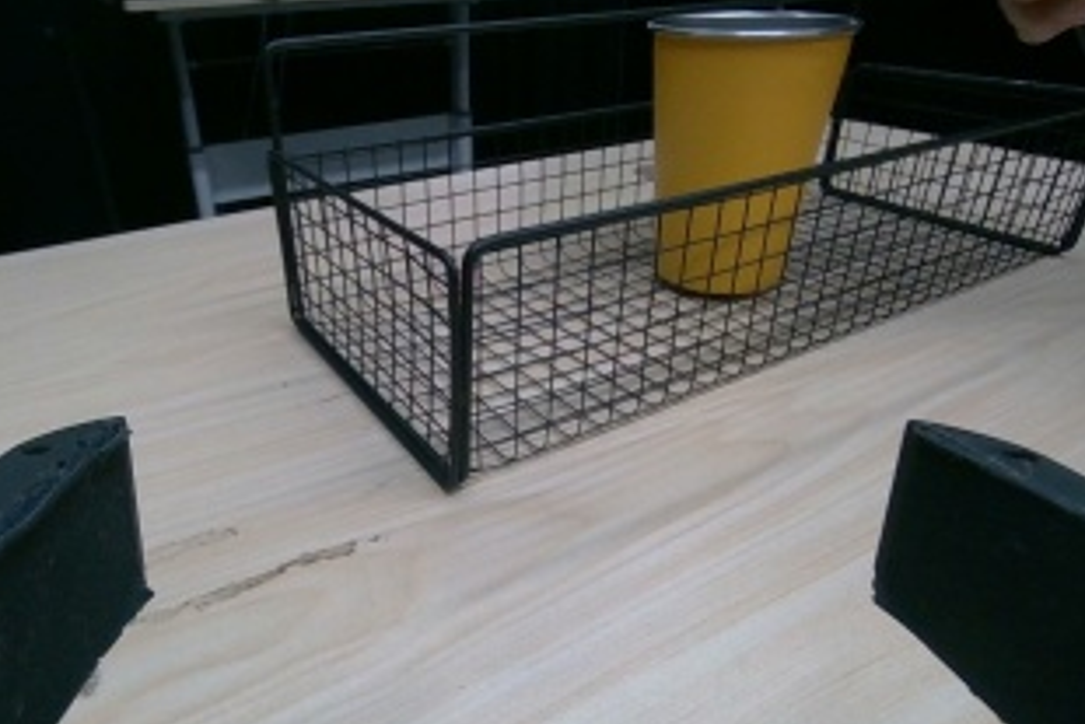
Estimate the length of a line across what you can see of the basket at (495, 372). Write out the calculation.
Actual size ≈ 39.4 cm
Edge pixels: (292, 308), (1074, 242)
Size in pixels = √((1074 - 292)² + (308 - 242)²) = 785 px
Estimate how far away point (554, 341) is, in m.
0.300
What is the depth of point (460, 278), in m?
0.203
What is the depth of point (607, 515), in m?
0.227
